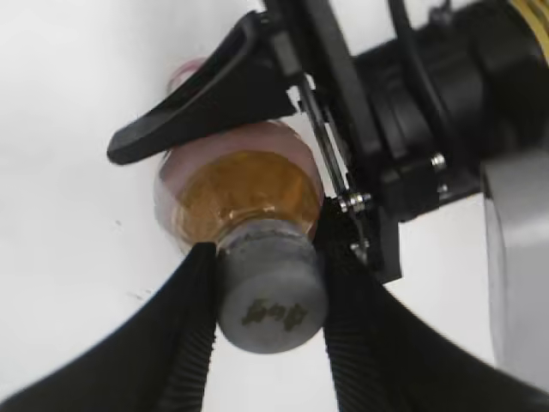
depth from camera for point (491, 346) 496 mm
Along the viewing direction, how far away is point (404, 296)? 428 mm
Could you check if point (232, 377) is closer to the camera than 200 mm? no
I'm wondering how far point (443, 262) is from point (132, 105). 322 mm
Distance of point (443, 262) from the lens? 421 mm
